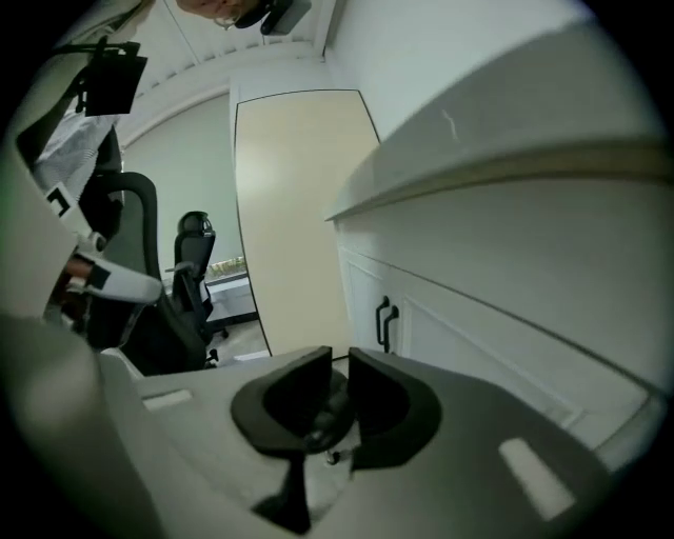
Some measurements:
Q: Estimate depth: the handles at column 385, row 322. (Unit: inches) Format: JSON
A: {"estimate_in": 9.4}
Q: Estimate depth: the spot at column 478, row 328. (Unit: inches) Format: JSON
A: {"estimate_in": 4.0}
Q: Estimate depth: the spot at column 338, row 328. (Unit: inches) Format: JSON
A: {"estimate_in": 32.6}
